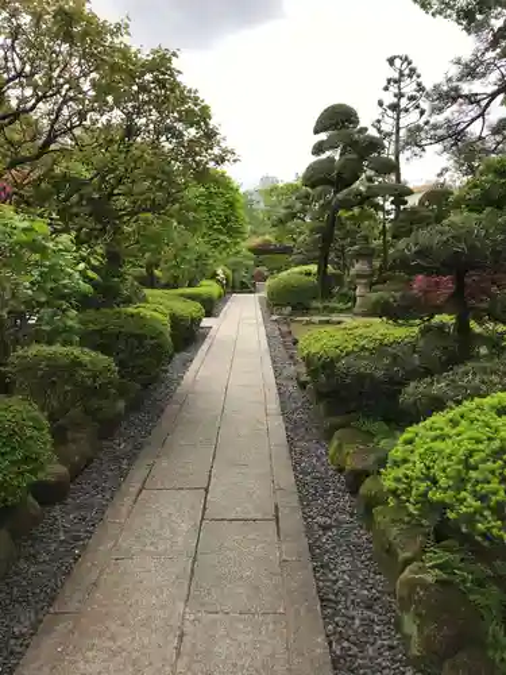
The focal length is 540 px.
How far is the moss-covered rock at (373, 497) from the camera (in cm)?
302.0
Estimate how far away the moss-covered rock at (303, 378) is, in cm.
640.2
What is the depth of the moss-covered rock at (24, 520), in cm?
298.2
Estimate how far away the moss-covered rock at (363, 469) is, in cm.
343.4
